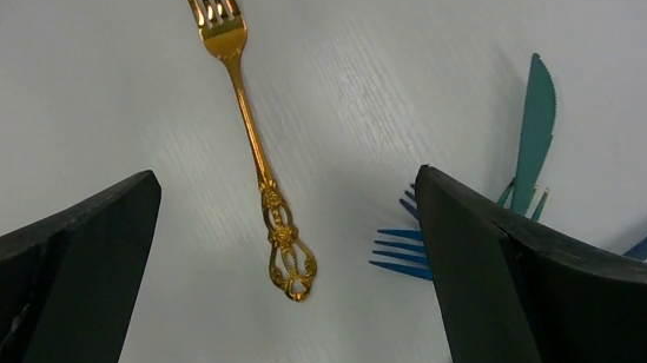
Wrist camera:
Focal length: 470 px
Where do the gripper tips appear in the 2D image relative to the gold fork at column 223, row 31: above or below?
below
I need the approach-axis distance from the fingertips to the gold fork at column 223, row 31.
around 126 mm
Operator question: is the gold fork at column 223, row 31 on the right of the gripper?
no
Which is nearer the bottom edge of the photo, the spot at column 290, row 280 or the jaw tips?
the spot at column 290, row 280
